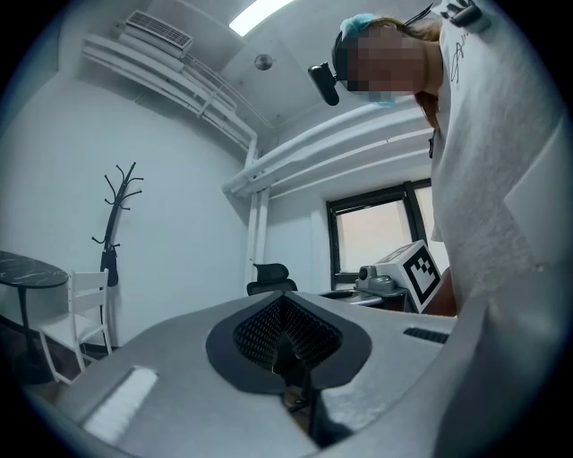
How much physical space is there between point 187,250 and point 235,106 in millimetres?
1890

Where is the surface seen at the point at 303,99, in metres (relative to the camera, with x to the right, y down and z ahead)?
(0.289, -1.860, 1.574)

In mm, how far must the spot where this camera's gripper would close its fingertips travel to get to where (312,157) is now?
1288

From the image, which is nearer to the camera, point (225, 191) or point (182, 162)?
point (182, 162)

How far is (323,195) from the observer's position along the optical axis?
4.869 ft

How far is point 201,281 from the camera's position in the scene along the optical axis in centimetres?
130.2

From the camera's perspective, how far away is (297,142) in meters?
1.028

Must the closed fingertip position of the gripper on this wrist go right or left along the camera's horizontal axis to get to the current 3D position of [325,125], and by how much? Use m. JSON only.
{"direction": "right", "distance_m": 0.306}

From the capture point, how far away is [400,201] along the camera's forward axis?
1142 mm

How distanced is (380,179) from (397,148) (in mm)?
352

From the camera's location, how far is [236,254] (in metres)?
1.737

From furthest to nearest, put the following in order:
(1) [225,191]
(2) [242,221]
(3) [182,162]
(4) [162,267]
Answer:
(2) [242,221] → (1) [225,191] → (3) [182,162] → (4) [162,267]

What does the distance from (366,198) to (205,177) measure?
1946 millimetres

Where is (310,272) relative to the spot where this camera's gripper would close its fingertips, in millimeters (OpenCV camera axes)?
(244, 417, 1160)

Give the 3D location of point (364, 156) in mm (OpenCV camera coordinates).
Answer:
(788, -665, 1133)

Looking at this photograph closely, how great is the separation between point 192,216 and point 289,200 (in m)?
1.157

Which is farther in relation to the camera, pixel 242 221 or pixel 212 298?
pixel 242 221

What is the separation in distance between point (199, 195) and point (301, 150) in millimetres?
1277

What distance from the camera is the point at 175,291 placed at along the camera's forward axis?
3.461 feet

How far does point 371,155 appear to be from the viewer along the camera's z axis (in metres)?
1.096

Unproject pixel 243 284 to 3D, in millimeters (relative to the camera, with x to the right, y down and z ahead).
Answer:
(-563, 823, 1704)

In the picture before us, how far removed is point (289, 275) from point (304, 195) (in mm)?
923

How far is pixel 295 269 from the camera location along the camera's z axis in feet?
4.534

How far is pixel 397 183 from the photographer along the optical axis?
112.9 centimetres

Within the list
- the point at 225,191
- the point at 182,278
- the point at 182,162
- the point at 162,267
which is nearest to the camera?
the point at 162,267

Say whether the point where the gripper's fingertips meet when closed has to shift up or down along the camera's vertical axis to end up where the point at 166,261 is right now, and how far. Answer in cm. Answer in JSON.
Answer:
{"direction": "down", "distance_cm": 31.3}

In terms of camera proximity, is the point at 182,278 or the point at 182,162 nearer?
the point at 182,278
